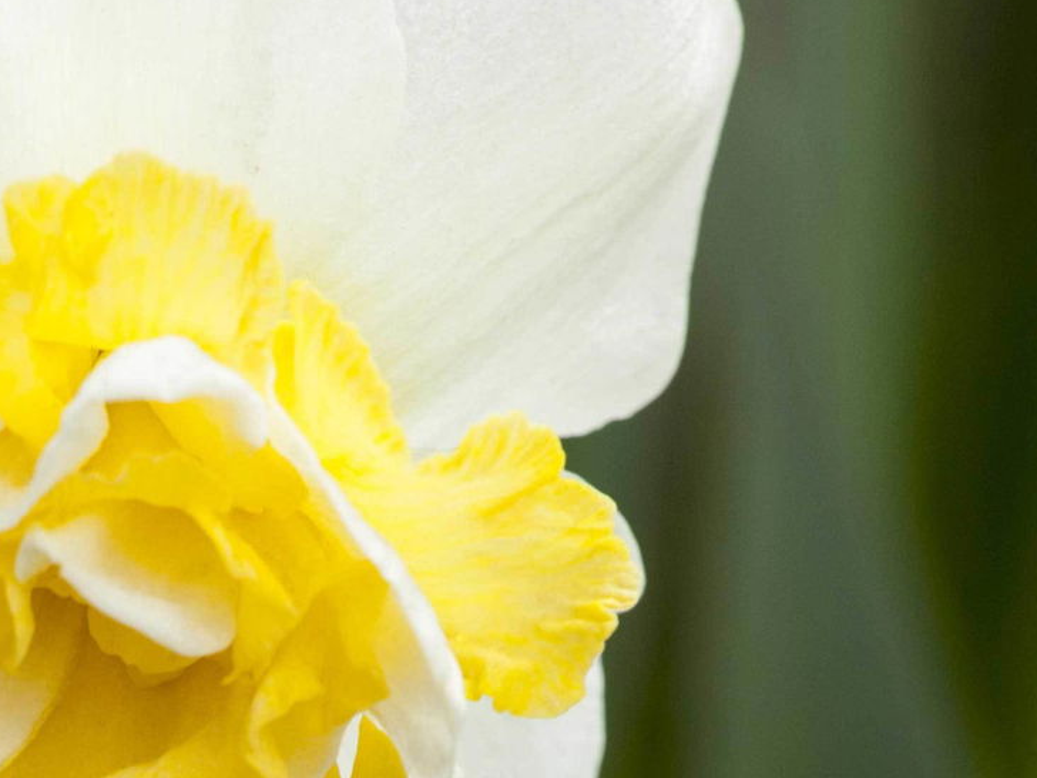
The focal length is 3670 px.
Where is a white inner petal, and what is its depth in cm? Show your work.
Position in the image: (131, 587)
Edge pixels: (27, 533), (232, 640)
Apparent size = √((232 − 27)² + (640 − 533)²) = 231 px
Physical size ≈ 1.3 cm
Depth = focal length × physical size / apparent size = 3670 × 1.3 / 231 = 20.7 cm
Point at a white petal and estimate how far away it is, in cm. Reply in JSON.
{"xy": [540, 136], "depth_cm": 22.0}
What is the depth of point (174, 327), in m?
0.207
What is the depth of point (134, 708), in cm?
21.0
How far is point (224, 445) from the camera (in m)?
0.202
